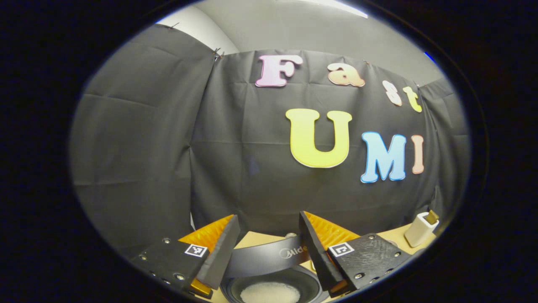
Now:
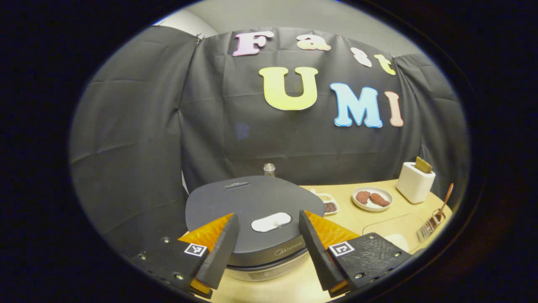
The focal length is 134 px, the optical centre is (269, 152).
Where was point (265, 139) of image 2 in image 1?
[287, 196]
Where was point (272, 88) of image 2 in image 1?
[299, 138]
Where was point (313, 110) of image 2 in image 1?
[342, 167]
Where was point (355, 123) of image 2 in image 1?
[381, 179]
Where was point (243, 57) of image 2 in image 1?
[268, 90]
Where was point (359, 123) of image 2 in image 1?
[384, 178]
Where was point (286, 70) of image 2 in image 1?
[317, 114]
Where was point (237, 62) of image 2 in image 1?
[260, 95]
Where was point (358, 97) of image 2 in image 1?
[387, 148]
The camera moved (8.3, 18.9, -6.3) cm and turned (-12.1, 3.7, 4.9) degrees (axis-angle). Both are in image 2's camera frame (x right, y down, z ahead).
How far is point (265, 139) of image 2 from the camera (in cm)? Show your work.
In image 1: (287, 196)
Lens distortion: too large to triangulate
Estimated depth ≈ 74.6 cm
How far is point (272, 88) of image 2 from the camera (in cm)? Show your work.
In image 1: (299, 138)
Lens distortion: too large to triangulate
Estimated depth ≈ 69.1 cm
